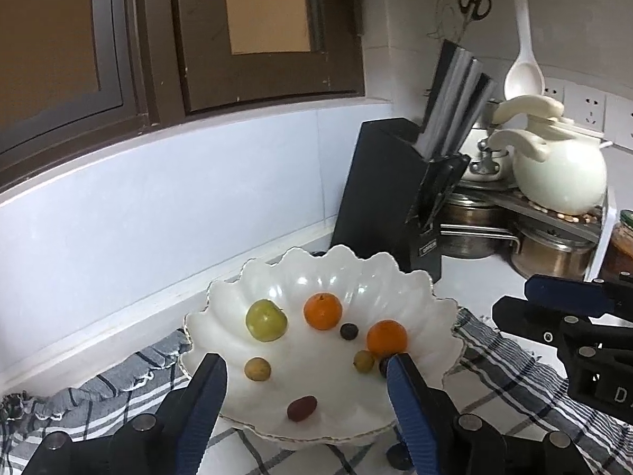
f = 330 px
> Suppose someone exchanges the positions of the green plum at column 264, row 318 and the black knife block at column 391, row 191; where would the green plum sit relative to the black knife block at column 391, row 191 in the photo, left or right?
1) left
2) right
2
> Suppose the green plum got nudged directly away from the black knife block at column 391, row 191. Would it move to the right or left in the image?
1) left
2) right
1
